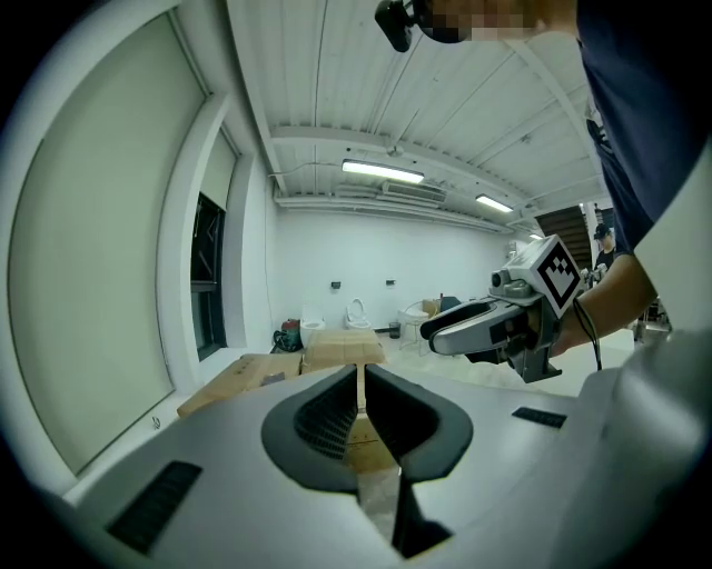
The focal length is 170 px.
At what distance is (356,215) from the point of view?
315.4 centimetres

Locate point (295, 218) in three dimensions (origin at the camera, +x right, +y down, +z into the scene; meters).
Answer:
(-1.134, -1.194, 2.895)

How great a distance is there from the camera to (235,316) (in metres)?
1.424

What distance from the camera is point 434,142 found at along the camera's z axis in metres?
1.679

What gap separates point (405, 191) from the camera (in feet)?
8.682

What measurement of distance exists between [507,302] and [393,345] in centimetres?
270.3

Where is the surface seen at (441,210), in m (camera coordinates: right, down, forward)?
(1.784, -1.528, 3.171)

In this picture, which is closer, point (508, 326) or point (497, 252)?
point (508, 326)

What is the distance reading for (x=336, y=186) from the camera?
2.751m

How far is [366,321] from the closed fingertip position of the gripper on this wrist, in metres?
2.661

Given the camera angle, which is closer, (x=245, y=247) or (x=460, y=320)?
(x=460, y=320)

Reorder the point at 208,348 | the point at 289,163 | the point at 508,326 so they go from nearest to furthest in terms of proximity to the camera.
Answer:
the point at 508,326
the point at 208,348
the point at 289,163

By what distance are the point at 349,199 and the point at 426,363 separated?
2.769 meters

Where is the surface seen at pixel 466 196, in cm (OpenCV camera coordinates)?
(216.7, -171.0, 274.5)

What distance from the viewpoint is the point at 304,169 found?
7.378 feet

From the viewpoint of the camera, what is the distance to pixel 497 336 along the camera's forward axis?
135 mm

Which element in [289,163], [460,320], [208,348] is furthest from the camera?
[289,163]

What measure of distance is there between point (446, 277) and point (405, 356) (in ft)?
7.474

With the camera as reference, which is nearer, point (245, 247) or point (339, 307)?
point (245, 247)

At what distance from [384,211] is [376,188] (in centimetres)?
52.3

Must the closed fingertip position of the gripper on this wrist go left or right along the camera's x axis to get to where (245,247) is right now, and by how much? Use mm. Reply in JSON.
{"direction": "left", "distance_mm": 1139}

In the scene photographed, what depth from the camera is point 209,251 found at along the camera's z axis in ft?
4.290

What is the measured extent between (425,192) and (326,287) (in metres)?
2.487

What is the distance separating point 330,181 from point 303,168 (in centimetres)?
58.0

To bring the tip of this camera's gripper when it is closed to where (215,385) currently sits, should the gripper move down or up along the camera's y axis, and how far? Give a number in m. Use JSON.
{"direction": "down", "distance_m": 0.481}

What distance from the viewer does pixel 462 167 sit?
1889 millimetres

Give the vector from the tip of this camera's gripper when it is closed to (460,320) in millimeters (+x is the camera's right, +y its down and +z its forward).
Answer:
(136, 0, 100)
